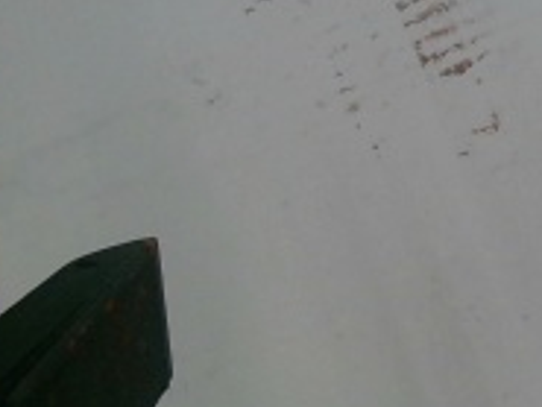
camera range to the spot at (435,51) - 30.9cm
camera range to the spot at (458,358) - 26.5cm
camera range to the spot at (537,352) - 25.8cm
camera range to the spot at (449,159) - 29.1cm
